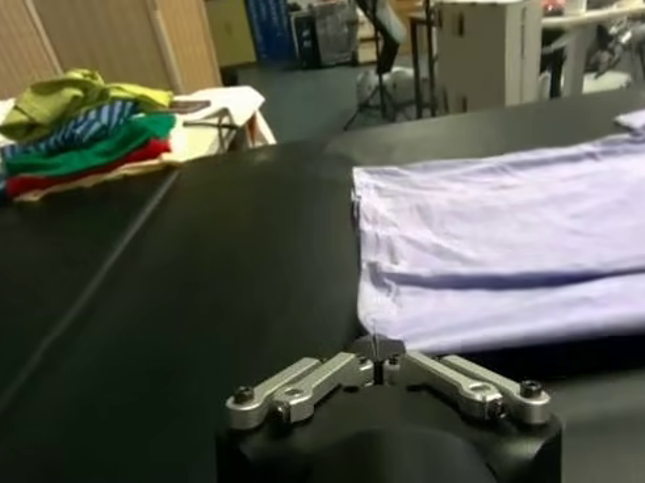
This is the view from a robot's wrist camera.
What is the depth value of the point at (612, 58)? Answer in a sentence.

The point at (612, 58) lies at roughly 75.8 inches from the camera.

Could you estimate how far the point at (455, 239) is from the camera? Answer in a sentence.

Looking through the camera, the point at (455, 239) is about 13.1 inches away.

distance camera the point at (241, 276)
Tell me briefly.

The scene depth at the point at (241, 276) is 14.6 inches.

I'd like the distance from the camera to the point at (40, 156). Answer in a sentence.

The range from the camera to the point at (40, 156) is 25.6 inches.

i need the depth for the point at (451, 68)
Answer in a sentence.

The point at (451, 68) lies at roughly 67.3 inches from the camera.

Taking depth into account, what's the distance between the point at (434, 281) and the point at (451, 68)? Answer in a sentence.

Going straight from the point at (434, 281) to the point at (451, 68) covers 65.1 inches.

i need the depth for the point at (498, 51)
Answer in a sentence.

Seen from the camera, the point at (498, 51) lies at a depth of 50.5 inches.

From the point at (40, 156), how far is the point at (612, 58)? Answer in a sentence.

Going straight from the point at (40, 156) to the point at (612, 58) covers 91.1 inches.

